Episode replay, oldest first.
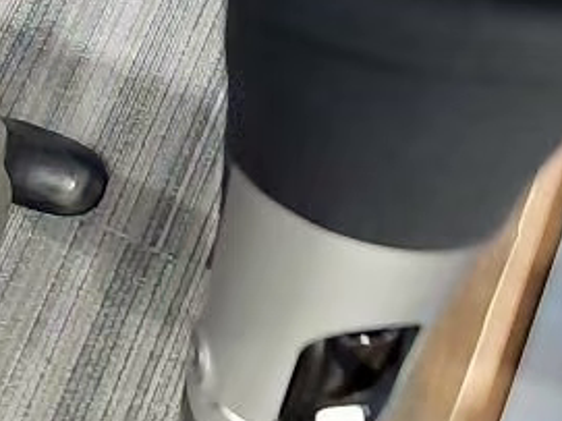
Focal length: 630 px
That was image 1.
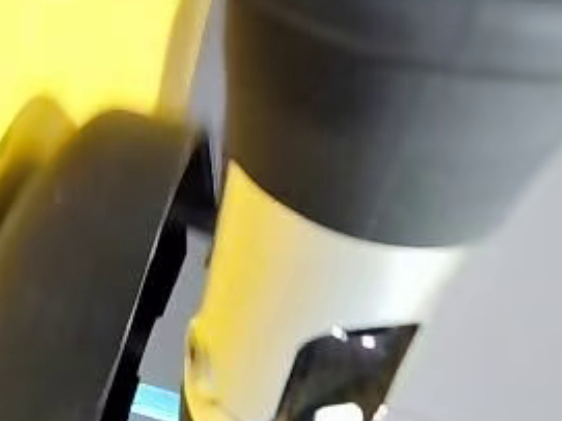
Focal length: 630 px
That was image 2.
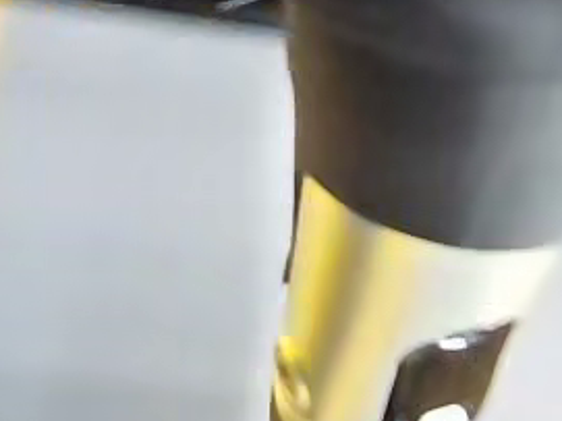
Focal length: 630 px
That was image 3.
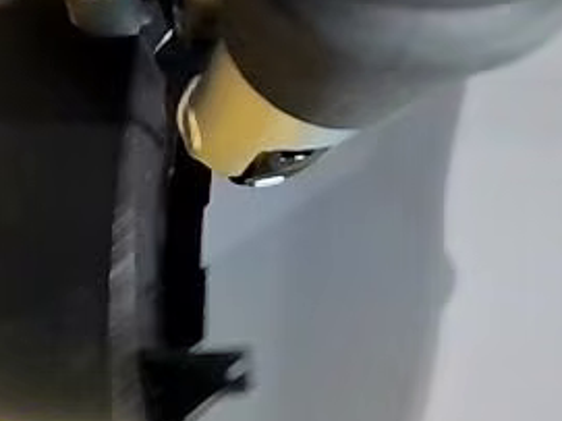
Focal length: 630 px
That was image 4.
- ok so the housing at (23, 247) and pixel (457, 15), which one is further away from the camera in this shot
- I think the housing at (23, 247).
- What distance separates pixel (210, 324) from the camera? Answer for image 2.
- Looks like 10.0 centimetres.
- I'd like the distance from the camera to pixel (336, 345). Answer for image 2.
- About 8.9 centimetres.
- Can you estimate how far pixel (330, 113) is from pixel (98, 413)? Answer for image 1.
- ~54.1 centimetres
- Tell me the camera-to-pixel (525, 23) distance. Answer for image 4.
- Its depth is about 7.5 centimetres.
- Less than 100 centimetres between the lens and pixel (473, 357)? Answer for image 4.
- Yes.
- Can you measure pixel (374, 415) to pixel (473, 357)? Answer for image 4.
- I get 13.9 centimetres.
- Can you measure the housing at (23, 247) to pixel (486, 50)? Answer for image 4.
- Around 9.5 centimetres.
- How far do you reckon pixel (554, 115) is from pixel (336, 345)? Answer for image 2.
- Around 4.1 centimetres, point to point.
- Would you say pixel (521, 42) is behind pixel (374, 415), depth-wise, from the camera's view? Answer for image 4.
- No.
